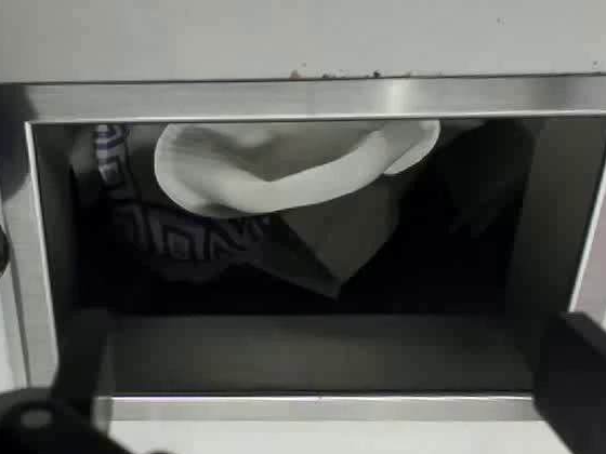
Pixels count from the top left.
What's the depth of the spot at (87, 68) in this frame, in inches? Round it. I'd say 13 in.
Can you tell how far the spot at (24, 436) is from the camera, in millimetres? The spot at (24, 436) sits about 105 mm away.
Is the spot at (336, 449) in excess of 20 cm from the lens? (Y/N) Y.
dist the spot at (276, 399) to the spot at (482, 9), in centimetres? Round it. My estimate is 22 cm.
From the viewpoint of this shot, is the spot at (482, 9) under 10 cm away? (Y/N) N.
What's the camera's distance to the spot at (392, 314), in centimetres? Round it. I'd estimate 50 cm.
